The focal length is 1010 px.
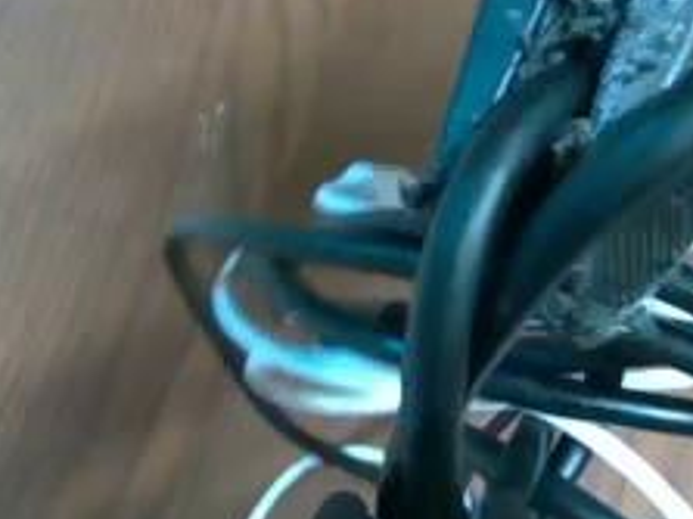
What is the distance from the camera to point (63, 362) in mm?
442

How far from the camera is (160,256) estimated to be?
0.459m

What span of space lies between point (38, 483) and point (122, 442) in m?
0.036

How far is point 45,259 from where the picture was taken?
0.471 m

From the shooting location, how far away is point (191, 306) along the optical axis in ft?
1.445

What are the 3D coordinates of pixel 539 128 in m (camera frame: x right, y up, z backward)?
(0.016, 0.011, -0.083)

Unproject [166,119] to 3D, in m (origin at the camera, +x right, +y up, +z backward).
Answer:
(-0.087, 0.069, -0.501)

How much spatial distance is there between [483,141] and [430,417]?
0.077ft

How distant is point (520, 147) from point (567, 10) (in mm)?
14

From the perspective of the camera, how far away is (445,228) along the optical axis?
8.2cm

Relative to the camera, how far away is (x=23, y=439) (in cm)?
42.7

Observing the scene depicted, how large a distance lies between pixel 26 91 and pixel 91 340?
15.8cm

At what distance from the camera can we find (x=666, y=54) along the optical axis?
8.0 centimetres

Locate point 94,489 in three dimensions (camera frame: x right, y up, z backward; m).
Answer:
(-0.097, -0.089, -0.409)

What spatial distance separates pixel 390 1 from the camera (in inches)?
20.27

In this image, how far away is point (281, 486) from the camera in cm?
39.4
